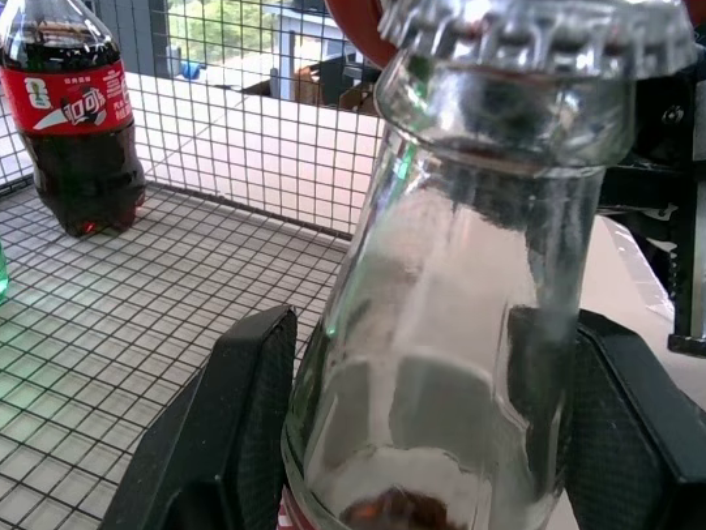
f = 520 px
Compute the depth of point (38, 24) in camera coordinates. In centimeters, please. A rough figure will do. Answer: about 26 centimeters
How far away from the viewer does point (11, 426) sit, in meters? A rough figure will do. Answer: about 0.20 meters
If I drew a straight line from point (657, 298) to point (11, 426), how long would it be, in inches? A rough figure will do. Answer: about 14 inches
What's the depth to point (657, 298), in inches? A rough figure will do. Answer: about 13 inches
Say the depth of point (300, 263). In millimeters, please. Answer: about 319 millimeters
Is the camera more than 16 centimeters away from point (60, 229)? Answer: yes
